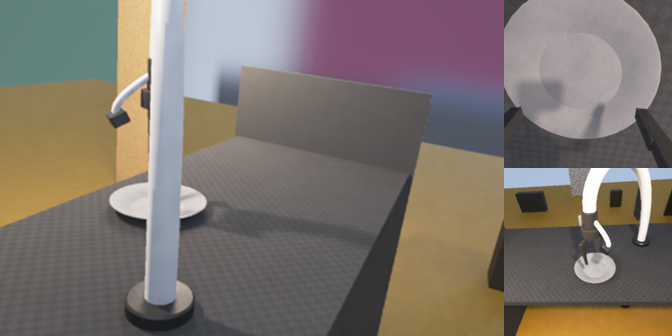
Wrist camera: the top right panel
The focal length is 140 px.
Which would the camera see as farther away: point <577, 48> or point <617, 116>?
point <617, 116>
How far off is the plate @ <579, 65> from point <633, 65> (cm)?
6.4 cm
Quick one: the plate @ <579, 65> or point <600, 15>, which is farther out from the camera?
the plate @ <579, 65>
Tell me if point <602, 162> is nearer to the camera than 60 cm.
yes
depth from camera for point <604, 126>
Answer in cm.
19.6 cm
